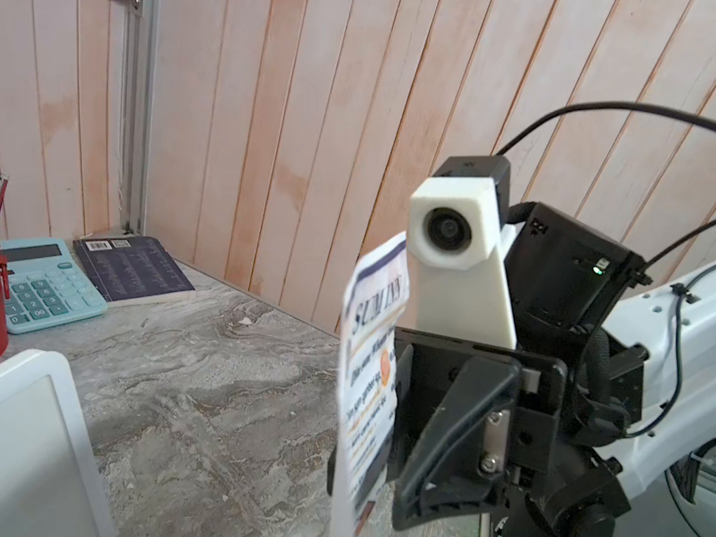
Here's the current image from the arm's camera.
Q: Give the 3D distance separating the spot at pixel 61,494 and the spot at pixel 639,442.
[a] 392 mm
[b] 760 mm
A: [a]
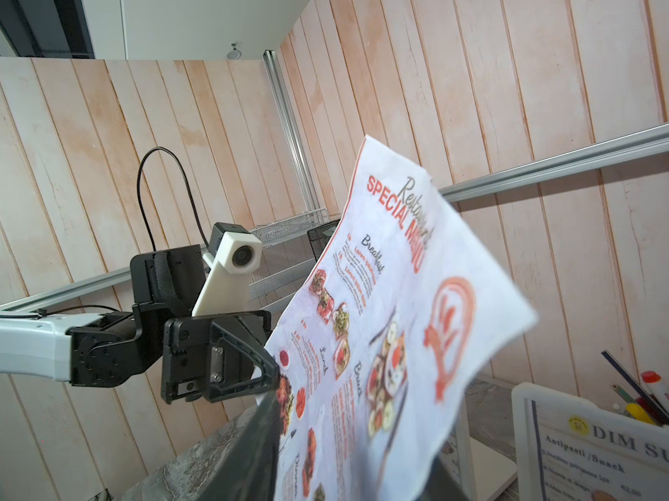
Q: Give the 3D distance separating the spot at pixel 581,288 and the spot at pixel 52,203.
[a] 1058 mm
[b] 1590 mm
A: [a]
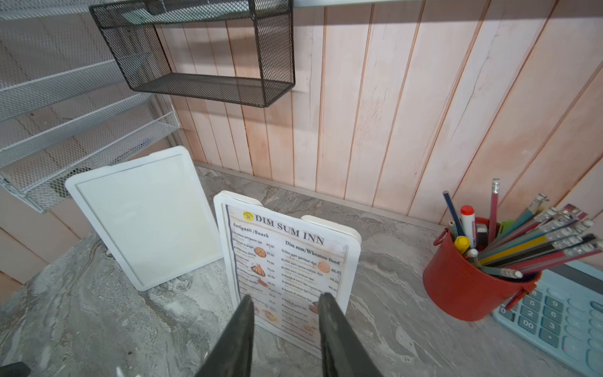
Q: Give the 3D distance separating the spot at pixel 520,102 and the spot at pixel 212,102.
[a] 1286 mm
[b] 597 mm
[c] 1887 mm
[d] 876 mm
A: [b]
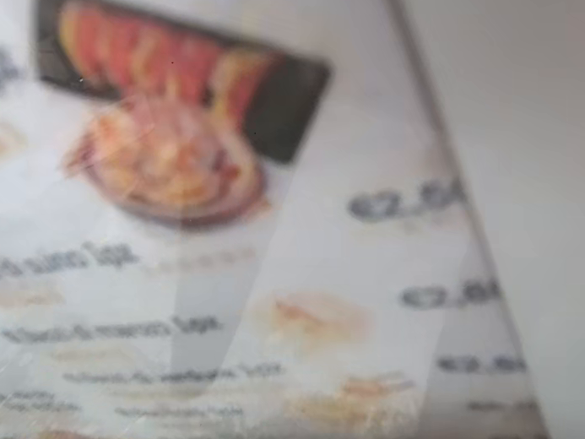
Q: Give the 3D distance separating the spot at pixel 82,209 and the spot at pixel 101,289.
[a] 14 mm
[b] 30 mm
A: [a]
